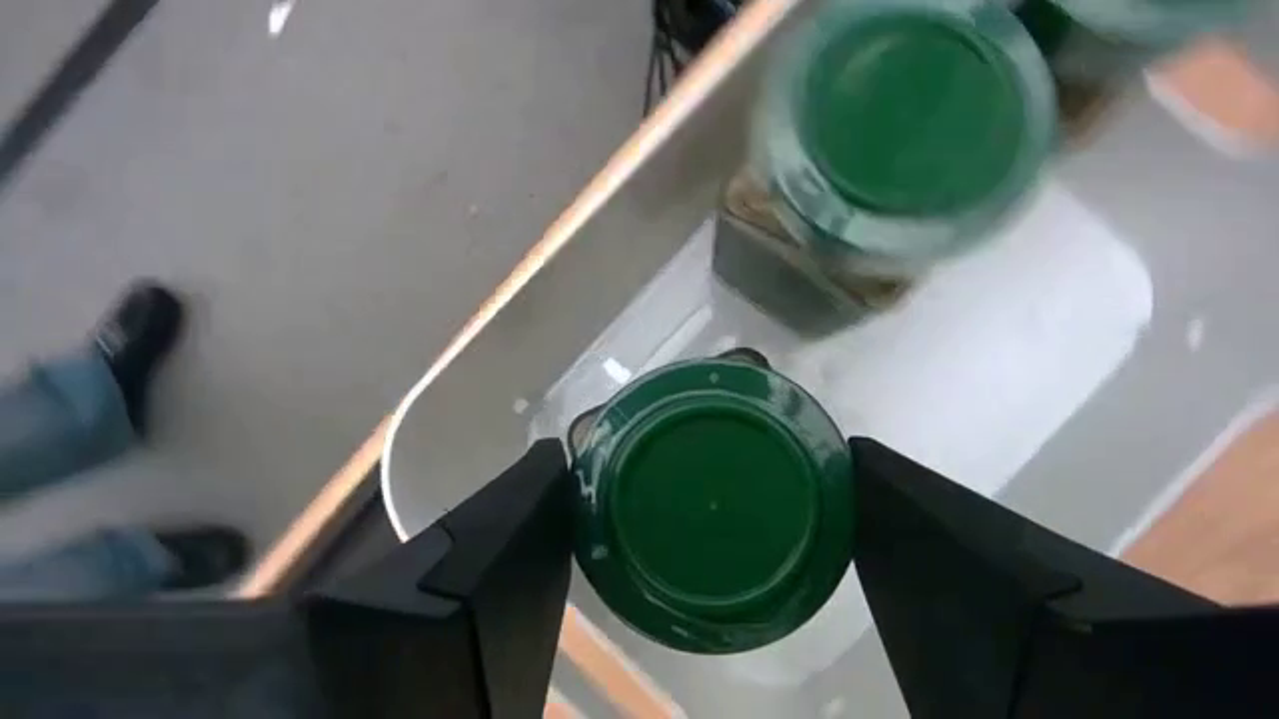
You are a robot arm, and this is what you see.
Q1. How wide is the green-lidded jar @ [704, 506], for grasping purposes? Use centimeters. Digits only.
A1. 4.0

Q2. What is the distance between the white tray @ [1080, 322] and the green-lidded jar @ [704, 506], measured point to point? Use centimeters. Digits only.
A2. 16.4

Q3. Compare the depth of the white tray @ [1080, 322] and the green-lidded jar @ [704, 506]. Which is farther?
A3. white tray

